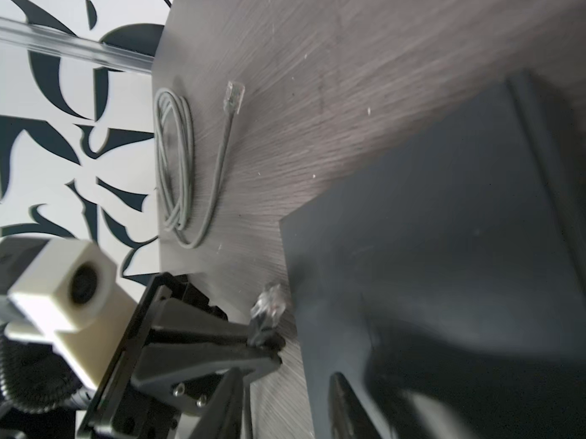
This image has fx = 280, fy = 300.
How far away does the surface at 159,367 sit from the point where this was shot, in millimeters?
I'd estimate 157 millimeters.
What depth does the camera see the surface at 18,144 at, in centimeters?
It's 57.6 centimeters away.
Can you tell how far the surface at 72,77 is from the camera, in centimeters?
The surface at 72,77 sits about 62.0 centimeters away.
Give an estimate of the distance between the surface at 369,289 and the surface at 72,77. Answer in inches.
Roughly 31.5 inches in a straight line.
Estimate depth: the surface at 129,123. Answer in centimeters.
I'd estimate 68.1 centimeters.
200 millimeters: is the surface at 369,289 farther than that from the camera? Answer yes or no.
No
